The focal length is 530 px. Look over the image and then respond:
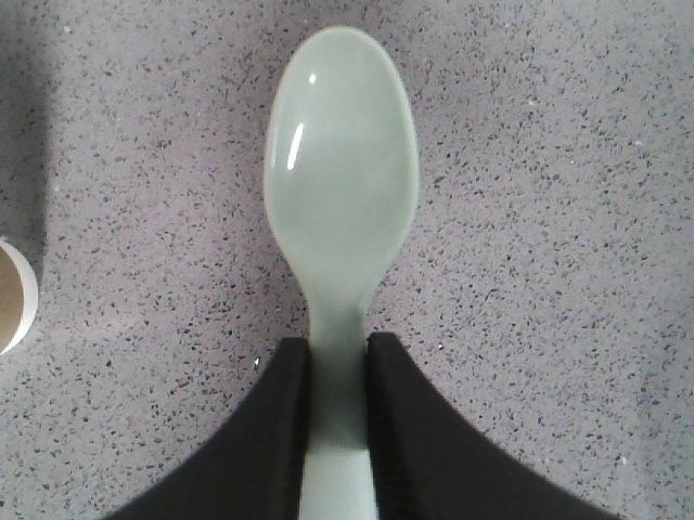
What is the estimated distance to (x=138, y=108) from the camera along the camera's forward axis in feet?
0.83

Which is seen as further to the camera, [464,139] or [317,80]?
[464,139]

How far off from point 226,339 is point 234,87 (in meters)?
0.12

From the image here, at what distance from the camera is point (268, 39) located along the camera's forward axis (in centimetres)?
25.5

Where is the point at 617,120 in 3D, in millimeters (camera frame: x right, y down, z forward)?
(134, -56, 257)

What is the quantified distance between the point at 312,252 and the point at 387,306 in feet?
0.43

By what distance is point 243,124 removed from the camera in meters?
0.25

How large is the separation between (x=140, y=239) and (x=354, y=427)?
17.4 cm

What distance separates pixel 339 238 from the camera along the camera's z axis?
128 millimetres

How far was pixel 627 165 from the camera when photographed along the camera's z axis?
25.6cm

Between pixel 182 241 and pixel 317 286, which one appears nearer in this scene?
pixel 317 286

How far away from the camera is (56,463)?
0.25 metres

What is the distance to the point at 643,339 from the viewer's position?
25.2 centimetres

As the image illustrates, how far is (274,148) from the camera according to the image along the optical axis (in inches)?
5.24

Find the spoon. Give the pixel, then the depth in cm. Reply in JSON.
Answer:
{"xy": [342, 205], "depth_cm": 13.0}

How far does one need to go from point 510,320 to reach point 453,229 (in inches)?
1.96

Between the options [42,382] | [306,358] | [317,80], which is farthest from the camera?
[42,382]

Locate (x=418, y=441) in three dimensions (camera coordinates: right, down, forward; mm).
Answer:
(12, 29, 77)
